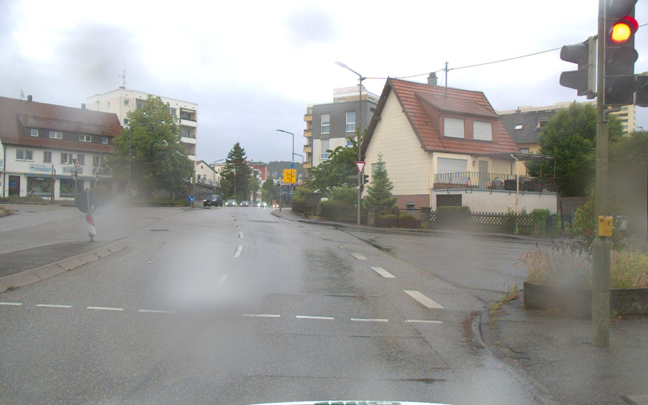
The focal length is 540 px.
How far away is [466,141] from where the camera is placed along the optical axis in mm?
34871

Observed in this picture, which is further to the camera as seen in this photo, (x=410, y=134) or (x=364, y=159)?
(x=364, y=159)

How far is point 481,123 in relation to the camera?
35594 millimetres

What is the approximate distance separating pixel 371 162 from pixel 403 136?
3997 mm

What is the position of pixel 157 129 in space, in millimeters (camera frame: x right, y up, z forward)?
(-22448, 8709, 71197)

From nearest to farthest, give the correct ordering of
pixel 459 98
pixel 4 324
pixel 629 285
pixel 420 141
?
pixel 4 324
pixel 629 285
pixel 420 141
pixel 459 98

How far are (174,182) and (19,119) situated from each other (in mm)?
20905

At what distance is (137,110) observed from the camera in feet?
247

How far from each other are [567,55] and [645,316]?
10.4ft

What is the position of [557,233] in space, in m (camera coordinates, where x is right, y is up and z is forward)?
(3.36, -0.48, 8.01)

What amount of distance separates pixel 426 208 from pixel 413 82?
11.0 meters

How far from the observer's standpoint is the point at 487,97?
1559 inches

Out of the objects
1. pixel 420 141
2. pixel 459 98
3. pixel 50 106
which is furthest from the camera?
pixel 50 106

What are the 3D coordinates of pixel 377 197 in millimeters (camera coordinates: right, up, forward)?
(2847, 80, 32253)

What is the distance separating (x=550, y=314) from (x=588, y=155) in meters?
28.2

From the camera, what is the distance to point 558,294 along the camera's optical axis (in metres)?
6.99

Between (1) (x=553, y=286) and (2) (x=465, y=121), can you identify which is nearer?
(1) (x=553, y=286)

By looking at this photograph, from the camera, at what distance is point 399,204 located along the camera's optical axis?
116ft

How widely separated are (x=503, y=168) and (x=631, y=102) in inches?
1254

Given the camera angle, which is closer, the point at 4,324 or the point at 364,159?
the point at 4,324

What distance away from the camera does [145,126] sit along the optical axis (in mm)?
72274

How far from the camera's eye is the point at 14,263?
32.7 ft

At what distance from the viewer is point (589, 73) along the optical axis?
221 inches
